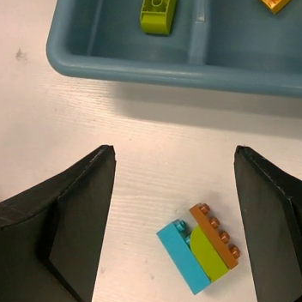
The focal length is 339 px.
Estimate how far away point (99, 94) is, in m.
0.392
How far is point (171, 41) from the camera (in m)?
0.381
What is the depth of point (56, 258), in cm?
8.0
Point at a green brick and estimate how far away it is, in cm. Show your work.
Position in the image: (158, 10)
Opposite edges: (142, 7), (174, 13)
Apparent size = sqrt((174 - 142)^2 + (13 - 7)^2) = 33 px
True size ≈ 3.7 cm
Depth = focal length * true size / apparent size = 339 * 3.7 / 33 = 38.0 cm
